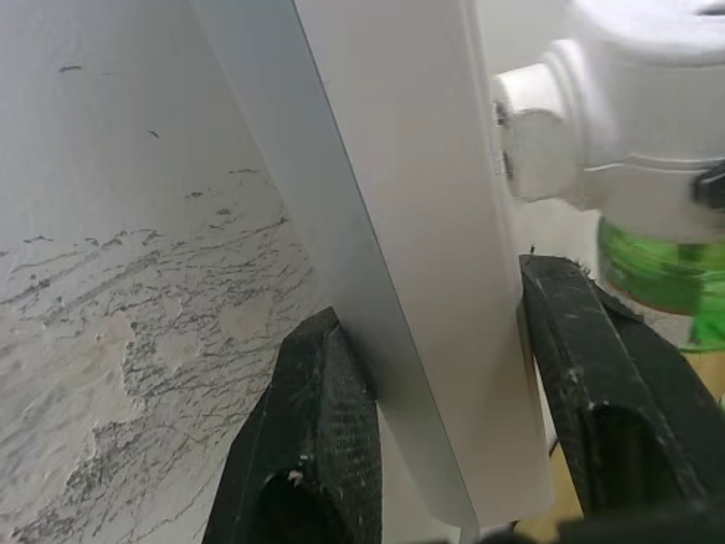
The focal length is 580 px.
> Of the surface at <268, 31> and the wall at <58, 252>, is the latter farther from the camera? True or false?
True
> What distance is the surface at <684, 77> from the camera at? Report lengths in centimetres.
I'd say 9.2 centimetres.
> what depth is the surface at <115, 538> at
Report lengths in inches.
Approximately 5.7 inches.
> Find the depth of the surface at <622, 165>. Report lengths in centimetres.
I'd say 10.5 centimetres.
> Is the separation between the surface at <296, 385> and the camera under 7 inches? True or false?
True
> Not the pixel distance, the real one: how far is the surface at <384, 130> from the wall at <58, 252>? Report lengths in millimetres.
Around 79 millimetres, point to point.
